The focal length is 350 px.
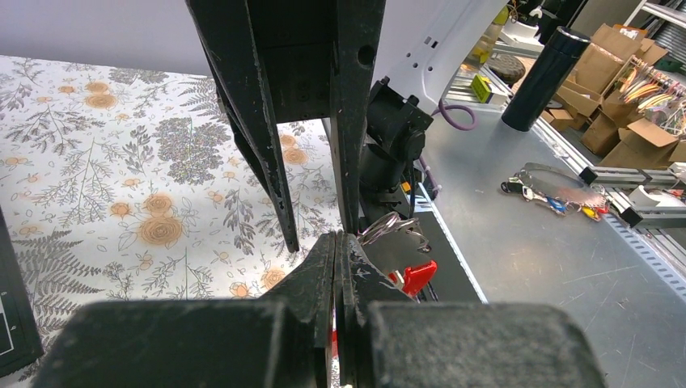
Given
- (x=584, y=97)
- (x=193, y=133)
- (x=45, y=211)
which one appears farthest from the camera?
(x=584, y=97)

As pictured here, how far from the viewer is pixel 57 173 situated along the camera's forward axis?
408mm

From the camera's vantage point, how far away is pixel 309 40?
0.504ft

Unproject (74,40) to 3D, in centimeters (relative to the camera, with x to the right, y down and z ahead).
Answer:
(-45.1, -26.2, 57.5)

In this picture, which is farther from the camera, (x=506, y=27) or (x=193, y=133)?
(x=506, y=27)

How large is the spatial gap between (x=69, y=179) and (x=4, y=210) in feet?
0.215

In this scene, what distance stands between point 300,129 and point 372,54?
1.517 ft

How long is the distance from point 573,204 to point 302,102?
0.611m

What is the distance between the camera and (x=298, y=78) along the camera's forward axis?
0.169 meters

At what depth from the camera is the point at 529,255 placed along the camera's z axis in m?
0.497

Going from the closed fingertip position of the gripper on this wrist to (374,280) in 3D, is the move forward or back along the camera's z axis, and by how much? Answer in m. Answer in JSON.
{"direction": "back", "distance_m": 0.057}

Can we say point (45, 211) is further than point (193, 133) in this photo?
No

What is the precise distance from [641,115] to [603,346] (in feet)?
9.380

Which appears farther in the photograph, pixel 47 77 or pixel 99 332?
pixel 47 77

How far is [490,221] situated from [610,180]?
356 mm

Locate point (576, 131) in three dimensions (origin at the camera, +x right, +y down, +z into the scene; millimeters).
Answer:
(2016, -578, 2998)

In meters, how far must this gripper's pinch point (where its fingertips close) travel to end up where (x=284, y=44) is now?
0.089

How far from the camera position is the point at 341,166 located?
5.86 inches

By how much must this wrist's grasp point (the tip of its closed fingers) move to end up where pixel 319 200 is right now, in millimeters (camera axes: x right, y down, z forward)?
(-33, -15, 332)

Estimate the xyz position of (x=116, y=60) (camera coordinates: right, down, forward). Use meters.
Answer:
(-0.404, -0.244, 0.611)

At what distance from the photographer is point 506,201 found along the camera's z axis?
57.6 centimetres

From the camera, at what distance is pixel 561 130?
2.968m

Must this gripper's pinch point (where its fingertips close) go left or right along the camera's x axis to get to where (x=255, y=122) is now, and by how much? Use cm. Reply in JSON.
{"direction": "left", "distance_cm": 3.3}

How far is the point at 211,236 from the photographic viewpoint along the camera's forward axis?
39.7 centimetres

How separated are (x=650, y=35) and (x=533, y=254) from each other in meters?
4.066

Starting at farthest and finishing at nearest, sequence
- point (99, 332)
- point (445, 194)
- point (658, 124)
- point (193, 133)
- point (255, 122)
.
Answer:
point (658, 124), point (445, 194), point (193, 133), point (255, 122), point (99, 332)

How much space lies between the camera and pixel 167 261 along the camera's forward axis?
1.188ft
